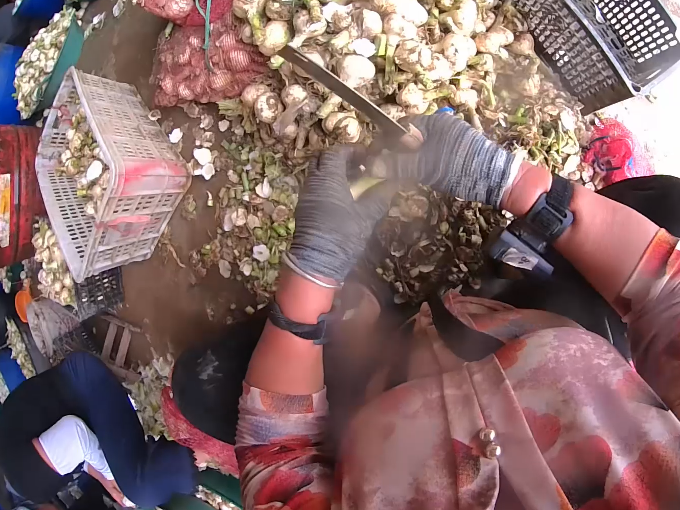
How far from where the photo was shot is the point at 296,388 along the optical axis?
0.29 metres

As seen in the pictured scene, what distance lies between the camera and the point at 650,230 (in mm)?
170

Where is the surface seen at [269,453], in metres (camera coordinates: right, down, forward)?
(-0.078, 0.193, 0.260)

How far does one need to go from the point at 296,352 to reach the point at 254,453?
0.396ft

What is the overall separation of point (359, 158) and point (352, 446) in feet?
0.91

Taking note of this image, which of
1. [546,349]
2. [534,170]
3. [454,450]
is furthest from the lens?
[534,170]

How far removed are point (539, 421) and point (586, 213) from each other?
0.17 m

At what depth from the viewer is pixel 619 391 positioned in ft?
0.42

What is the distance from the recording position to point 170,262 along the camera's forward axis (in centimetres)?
84.8

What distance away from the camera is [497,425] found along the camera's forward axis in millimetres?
167

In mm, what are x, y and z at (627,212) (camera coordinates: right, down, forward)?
(243, -36, 183)

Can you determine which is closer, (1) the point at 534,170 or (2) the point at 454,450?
(2) the point at 454,450

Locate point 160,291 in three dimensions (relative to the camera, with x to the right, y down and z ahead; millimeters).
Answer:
(-581, 118, 881)

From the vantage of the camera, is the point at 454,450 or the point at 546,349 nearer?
the point at 454,450

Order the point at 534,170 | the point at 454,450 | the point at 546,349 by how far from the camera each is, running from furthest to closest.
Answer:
1. the point at 534,170
2. the point at 546,349
3. the point at 454,450

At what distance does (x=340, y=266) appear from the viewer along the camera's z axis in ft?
0.95

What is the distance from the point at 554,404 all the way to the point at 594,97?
624 millimetres

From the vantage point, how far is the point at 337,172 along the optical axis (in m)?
0.29

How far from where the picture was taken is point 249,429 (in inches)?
10.87

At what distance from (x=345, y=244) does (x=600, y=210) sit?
0.23m

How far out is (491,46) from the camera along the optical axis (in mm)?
455

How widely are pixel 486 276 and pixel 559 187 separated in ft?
1.57
